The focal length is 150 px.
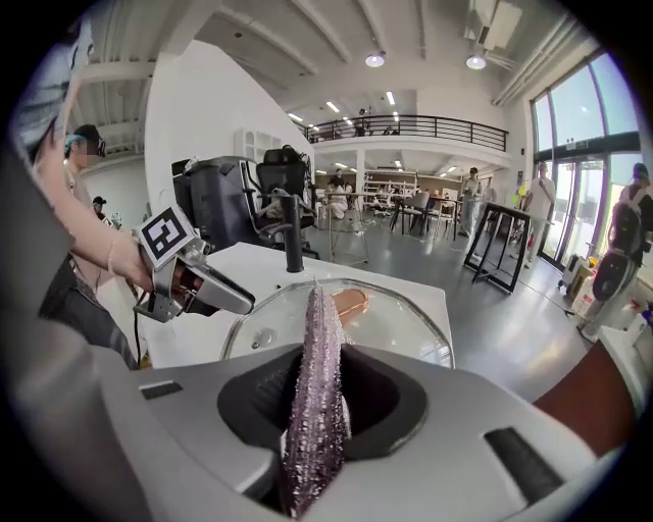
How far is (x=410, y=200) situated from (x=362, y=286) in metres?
2.52

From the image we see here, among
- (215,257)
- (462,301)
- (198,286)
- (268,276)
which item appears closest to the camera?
(198,286)

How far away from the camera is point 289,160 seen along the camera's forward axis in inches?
54.40

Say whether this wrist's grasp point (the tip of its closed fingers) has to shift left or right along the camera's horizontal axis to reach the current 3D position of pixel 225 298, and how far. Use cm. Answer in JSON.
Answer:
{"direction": "left", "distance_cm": 13.0}

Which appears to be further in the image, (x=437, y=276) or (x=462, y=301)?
(x=437, y=276)

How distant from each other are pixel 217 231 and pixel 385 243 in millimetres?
1988

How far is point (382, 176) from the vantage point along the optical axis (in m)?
4.91

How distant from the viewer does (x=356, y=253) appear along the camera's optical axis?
67.52 inches

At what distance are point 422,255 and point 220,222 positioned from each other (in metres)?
2.17

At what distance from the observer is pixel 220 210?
112.9cm

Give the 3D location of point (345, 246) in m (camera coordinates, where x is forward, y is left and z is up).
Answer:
(1.916, -0.207, 0.226)

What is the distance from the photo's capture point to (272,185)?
1.40 m

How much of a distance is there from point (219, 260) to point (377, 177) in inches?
229.64

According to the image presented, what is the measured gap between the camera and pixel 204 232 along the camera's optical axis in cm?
124.7

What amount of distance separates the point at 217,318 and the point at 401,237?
8.527 ft

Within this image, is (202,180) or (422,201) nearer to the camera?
(202,180)

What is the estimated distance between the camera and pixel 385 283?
1.018 feet

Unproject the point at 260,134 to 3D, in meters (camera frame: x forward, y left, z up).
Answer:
(2.155, 1.236, 2.362)

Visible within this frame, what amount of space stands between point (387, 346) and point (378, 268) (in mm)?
1265

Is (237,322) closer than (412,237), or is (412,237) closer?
(237,322)

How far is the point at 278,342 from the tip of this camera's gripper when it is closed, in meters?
0.13

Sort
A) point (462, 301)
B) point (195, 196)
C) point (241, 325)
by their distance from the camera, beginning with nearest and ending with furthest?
point (241, 325)
point (462, 301)
point (195, 196)

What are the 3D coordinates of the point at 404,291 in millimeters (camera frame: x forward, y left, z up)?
(287, -151, -54)

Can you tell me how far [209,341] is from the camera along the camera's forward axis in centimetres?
19.1

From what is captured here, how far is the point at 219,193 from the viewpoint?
1.07 m

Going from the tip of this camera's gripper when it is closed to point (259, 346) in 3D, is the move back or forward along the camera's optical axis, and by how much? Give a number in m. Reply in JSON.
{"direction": "forward", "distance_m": 0.083}

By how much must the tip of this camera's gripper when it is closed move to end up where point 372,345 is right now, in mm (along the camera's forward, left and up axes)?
(90, -69, -61)
